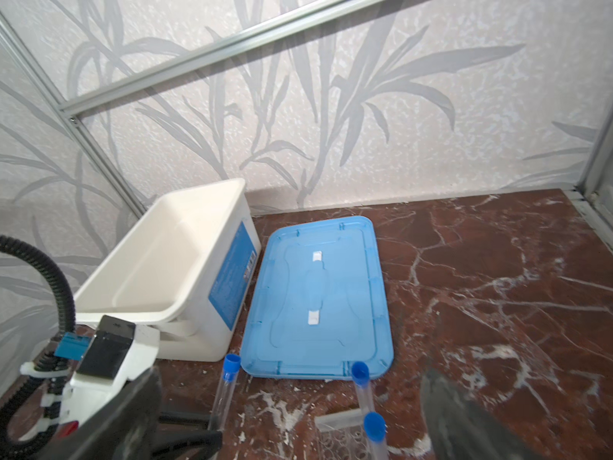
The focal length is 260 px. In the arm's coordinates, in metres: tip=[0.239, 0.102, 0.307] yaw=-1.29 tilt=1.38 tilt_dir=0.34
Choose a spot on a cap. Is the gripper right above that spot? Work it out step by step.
Cap: pixel (374, 425)
Spot straight below the gripper: below the picture
Offset right in the picture ≈ 0.025 m
Offset up in the picture ≈ 0.025 m
Picture right, in the arm's axes = (cos(yaw), sin(yaw)) = (cos(-1.29), sin(-1.29)) = (0.277, -0.961)
Picture up, in the arm's axes = (-sin(yaw), cos(yaw)) = (0.961, 0.277)
Move = offset right × picture right + offset up × picture up = 0.025 × (0.277, -0.961) + 0.025 × (0.961, 0.277) = (0.031, -0.017) m
Goal = tip + move = (0.239, 0.102) + (0.031, -0.017) = (0.270, 0.085) m
Length of the move = √(0.031² + (-0.017)²) = 0.035 m
Lined up (within 0.02 m)? 0.035 ≥ 0.02, so no
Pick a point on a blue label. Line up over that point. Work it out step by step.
Blue label: pixel (231, 281)
Spot straight below the gripper: below the picture
Offset right in the picture ≈ -0.178 m
Offset up in the picture ≈ 0.285 m
Picture right, in the arm's axes = (cos(yaw), sin(yaw)) = (cos(-1.29), sin(-1.29)) = (0.277, -0.961)
Picture up, in the arm's axes = (-sin(yaw), cos(yaw)) = (0.961, 0.277)
Move = offset right × picture right + offset up × picture up = -0.178 × (0.277, -0.961) + 0.285 × (0.961, 0.277) = (0.225, 0.250) m
Goal = tip + move = (0.239, 0.102) + (0.225, 0.250) = (0.464, 0.352) m
Length of the move = √(0.225² + 0.250²) = 0.336 m
Lined up already (within 0.02 m)? 0.336 ≥ 0.02, so no
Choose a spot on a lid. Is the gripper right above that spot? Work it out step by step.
Lid: pixel (318, 313)
Spot straight below the gripper: below the picture
Offset right in the picture ≈ -0.033 m
Offset up in the picture ≈ 0.233 m
Picture right, in the arm's axes = (cos(yaw), sin(yaw)) = (cos(-1.29), sin(-1.29)) = (0.277, -0.961)
Picture up, in the arm's axes = (-sin(yaw), cos(yaw)) = (0.961, 0.277)
Move = offset right × picture right + offset up × picture up = -0.033 × (0.277, -0.961) + 0.233 × (0.961, 0.277) = (0.215, 0.096) m
Goal = tip + move = (0.239, 0.102) + (0.215, 0.096) = (0.454, 0.198) m
Length of the move = √(0.215² + 0.096²) = 0.235 m
Lined up (within 0.02 m)? 0.235 ≥ 0.02, so no
